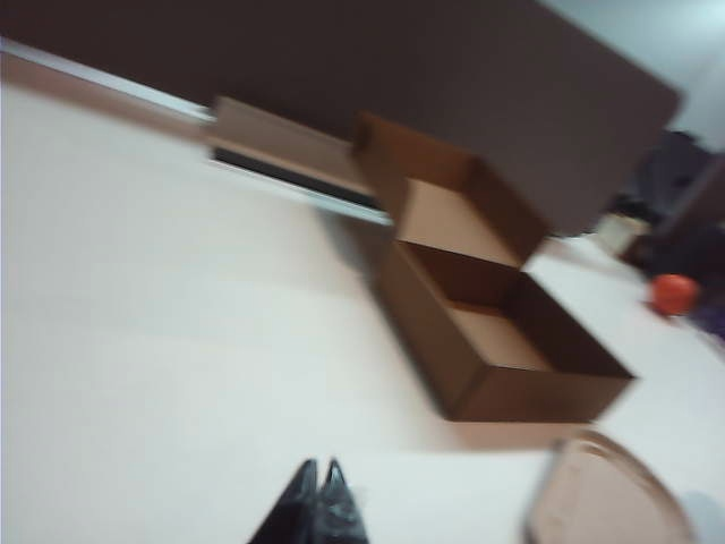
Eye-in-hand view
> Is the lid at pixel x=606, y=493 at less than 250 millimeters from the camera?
Nope.
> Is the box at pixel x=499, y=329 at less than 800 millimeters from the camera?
Yep.
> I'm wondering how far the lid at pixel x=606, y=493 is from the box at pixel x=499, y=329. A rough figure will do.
Looks like 210 millimeters.
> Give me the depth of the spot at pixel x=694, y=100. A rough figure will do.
About 2941 millimeters from the camera.
